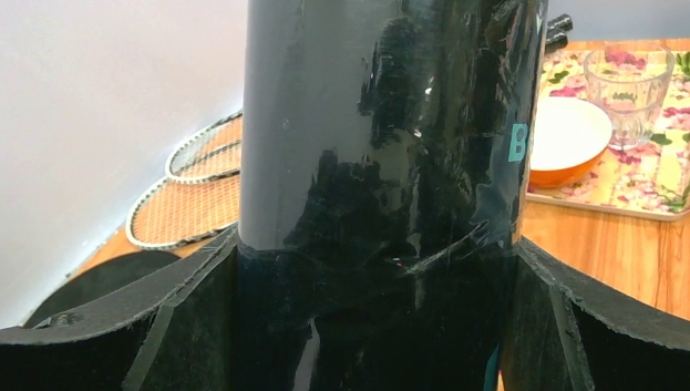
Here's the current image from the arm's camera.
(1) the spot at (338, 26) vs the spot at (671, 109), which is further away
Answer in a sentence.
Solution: Measured from the camera, the farther of the spot at (338, 26) and the spot at (671, 109) is the spot at (671, 109).
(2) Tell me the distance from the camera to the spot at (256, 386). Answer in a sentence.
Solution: The spot at (256, 386) lies at roughly 107 millimeters from the camera.
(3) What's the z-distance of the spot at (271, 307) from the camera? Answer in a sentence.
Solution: In camera coordinates, the spot at (271, 307) has a depth of 100 millimeters.
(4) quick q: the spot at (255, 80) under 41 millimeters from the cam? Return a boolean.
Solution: false
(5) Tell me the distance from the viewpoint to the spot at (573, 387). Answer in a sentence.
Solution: The spot at (573, 387) appears at a camera distance of 84 millimeters.
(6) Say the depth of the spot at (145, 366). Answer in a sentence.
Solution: The distance between the lens and the spot at (145, 366) is 79 millimeters.
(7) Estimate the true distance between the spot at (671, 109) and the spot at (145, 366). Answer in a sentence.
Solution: Measured point to point, the spot at (671, 109) and the spot at (145, 366) are 613 millimeters apart.
